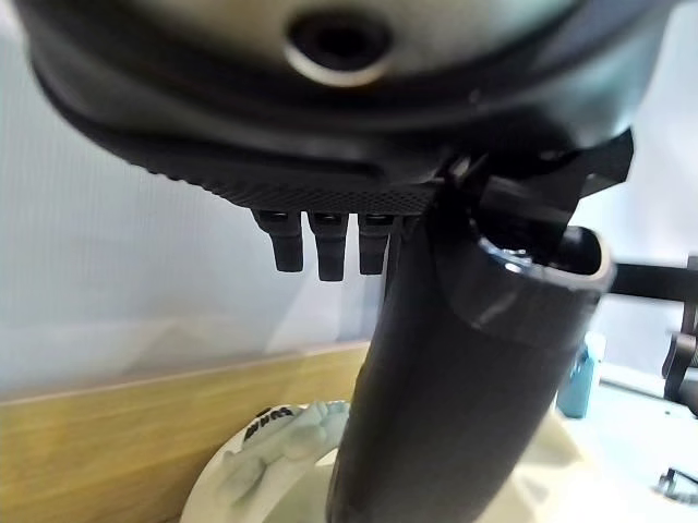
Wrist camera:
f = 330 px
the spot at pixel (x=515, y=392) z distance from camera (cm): 6.1
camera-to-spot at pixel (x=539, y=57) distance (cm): 4.2
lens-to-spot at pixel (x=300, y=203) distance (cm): 7.7
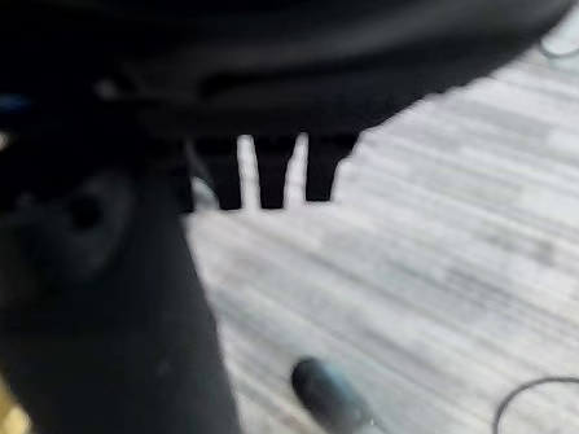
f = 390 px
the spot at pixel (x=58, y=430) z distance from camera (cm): 6.0
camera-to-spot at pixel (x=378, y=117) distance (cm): 6.3
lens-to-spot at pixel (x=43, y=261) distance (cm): 4.6
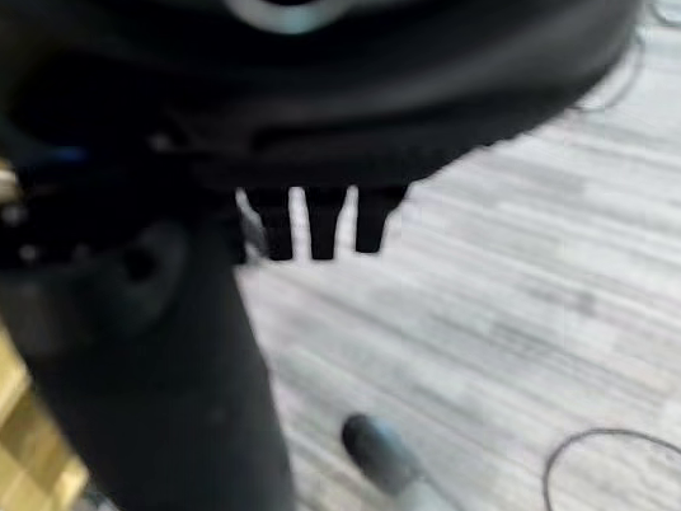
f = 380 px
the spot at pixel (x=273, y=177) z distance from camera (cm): 6.0
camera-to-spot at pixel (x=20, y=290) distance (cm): 4.2
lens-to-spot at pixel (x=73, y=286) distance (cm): 4.3
